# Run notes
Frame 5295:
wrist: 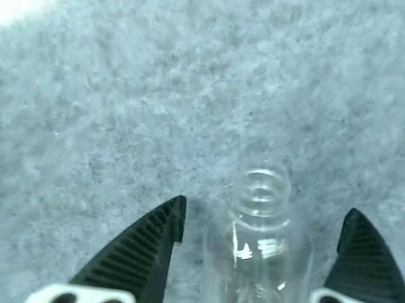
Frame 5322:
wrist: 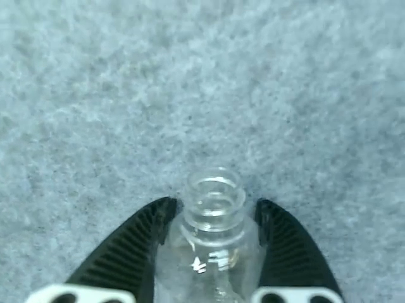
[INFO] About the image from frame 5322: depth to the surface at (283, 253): 89 mm
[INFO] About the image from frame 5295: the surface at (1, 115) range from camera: 112 mm
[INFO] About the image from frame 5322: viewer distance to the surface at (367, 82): 92 mm
